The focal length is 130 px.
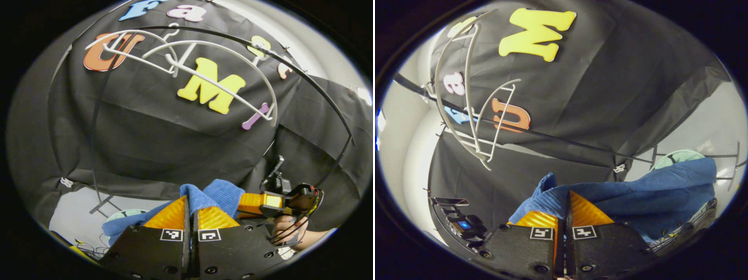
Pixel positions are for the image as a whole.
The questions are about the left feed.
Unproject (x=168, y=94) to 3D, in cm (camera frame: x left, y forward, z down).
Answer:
(9.3, 58.7, -25.7)

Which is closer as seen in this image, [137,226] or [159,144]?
[137,226]

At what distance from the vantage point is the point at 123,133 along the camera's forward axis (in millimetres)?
644

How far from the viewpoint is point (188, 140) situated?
30.18 inches

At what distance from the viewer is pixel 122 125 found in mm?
618

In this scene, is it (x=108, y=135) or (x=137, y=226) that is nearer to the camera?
(x=137, y=226)

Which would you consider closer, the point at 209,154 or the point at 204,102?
the point at 204,102

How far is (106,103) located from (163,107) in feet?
1.01

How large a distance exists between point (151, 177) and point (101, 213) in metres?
0.56

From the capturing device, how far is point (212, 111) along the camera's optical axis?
68.6 cm

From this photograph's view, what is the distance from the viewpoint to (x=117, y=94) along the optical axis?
1.679 feet

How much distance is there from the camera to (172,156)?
812 millimetres

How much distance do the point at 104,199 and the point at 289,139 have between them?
1617mm

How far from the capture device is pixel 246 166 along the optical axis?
0.97 metres

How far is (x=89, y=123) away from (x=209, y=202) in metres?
0.74

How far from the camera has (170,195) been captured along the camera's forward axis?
1.03 metres

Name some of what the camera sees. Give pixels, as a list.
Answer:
- blue garment [213,196]
- black rail [294,68]

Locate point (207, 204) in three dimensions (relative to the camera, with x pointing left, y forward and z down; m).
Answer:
(-0.021, 0.111, 0.075)
